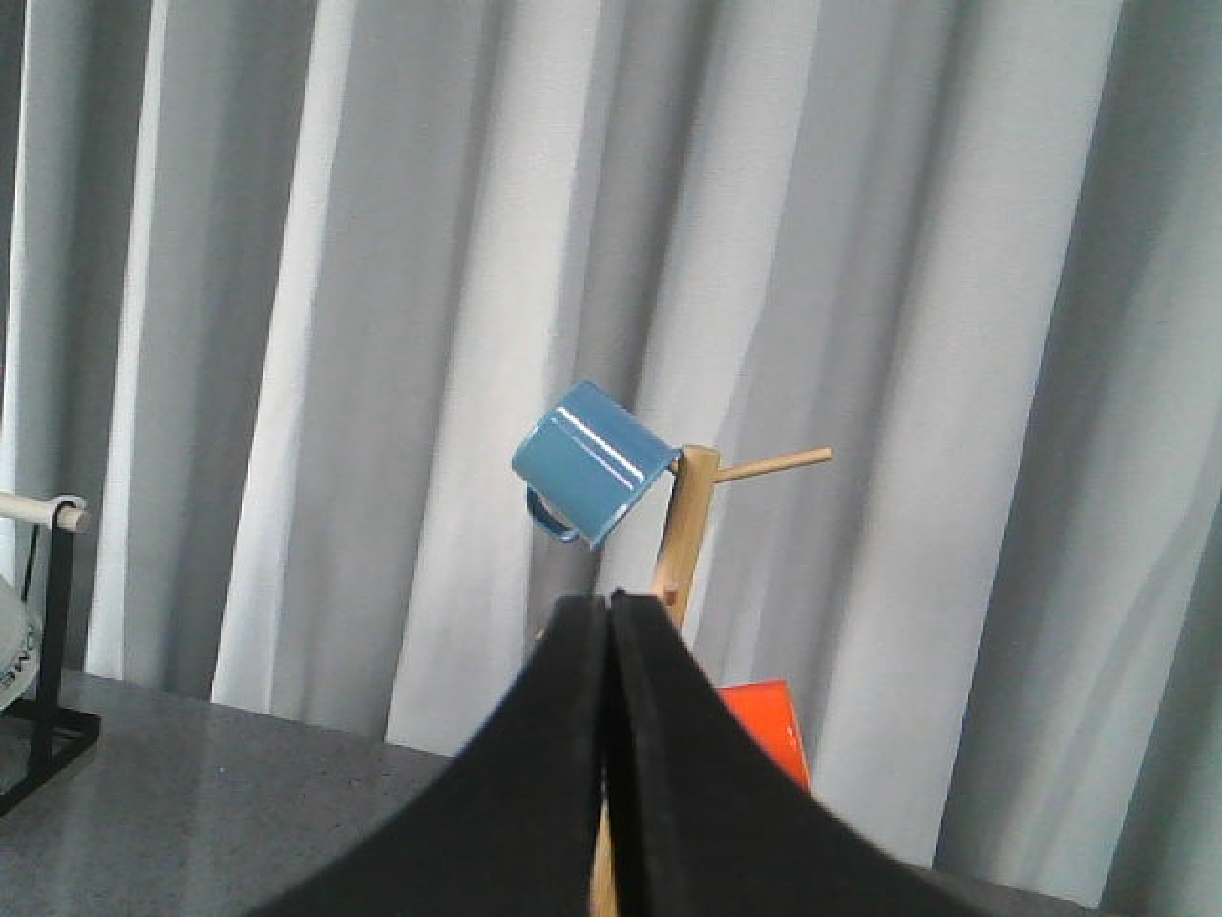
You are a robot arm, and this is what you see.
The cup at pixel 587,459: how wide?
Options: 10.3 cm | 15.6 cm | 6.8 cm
6.8 cm
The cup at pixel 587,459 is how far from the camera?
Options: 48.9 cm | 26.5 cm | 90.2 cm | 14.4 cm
48.9 cm
